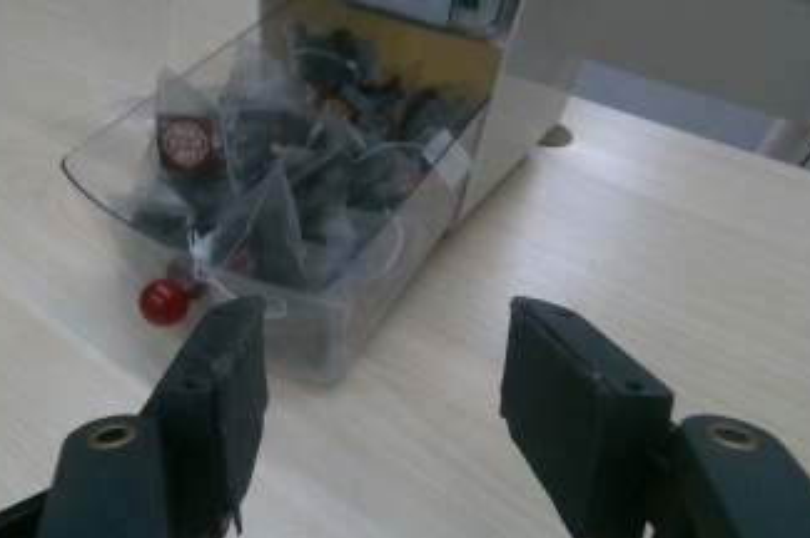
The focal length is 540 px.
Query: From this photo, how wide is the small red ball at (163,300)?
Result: 1.6 centimeters
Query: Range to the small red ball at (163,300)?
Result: 18.9 centimeters
